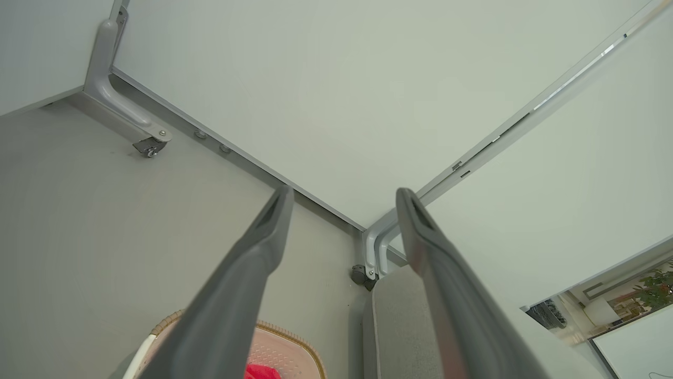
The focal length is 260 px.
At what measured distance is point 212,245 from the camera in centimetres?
62.0

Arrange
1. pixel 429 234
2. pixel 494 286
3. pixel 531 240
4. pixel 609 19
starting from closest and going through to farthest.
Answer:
pixel 429 234, pixel 609 19, pixel 531 240, pixel 494 286

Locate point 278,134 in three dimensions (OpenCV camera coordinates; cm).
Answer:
(-17.1, -14.0, 76.5)

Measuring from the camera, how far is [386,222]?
948 mm

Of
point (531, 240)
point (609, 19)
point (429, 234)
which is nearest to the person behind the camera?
point (429, 234)

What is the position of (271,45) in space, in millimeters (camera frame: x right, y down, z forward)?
(-161, -335, 627)

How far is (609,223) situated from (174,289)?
146.3cm

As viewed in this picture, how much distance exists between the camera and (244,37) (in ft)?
2.02

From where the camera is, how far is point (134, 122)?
0.60 meters

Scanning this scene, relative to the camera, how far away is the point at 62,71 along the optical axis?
46.8 centimetres

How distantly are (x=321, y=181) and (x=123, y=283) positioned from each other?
0.56 meters

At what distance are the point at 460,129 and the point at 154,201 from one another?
0.83m

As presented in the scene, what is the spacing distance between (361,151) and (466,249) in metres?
0.63

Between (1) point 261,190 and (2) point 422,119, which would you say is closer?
(2) point 422,119

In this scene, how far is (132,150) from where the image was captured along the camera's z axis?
0.63m

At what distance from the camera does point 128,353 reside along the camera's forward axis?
40.4cm

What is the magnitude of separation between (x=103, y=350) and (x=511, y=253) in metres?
1.28

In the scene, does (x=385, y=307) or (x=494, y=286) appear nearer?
(x=385, y=307)

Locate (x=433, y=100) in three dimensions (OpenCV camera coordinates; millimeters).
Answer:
(267, -225, 710)

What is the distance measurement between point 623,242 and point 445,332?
152.8 centimetres

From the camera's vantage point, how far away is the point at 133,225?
0.53 metres

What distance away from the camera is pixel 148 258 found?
1.683ft

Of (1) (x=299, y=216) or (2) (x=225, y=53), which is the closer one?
(2) (x=225, y=53)
